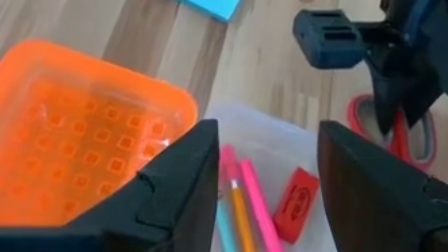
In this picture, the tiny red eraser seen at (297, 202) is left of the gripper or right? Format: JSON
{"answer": "right"}
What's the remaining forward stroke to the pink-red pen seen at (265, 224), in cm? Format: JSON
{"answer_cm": 15}
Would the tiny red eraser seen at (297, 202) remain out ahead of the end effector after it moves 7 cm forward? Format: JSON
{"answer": true}
